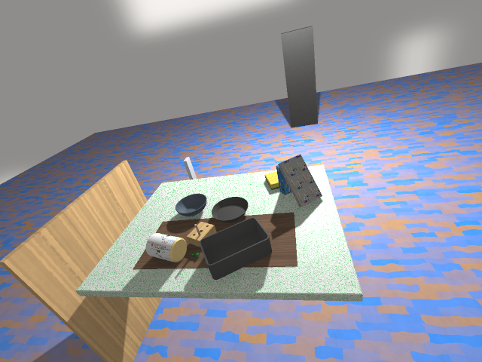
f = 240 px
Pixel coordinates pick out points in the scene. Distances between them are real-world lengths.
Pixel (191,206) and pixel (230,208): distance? approx. 7.2 in
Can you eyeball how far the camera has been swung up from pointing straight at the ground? approx. 60°
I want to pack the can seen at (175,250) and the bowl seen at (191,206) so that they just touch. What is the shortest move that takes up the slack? approx. 4.7 in
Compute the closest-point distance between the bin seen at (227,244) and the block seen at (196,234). approx. 1.2 in
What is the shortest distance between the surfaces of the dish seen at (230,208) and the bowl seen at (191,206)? approx. 1.4 in
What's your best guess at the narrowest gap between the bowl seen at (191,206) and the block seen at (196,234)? approx. 2.6 in
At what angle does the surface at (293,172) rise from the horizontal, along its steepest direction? approx. 51°
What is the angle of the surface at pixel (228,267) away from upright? approx. 0°
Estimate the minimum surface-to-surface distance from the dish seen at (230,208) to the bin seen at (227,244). approx. 2.7 in
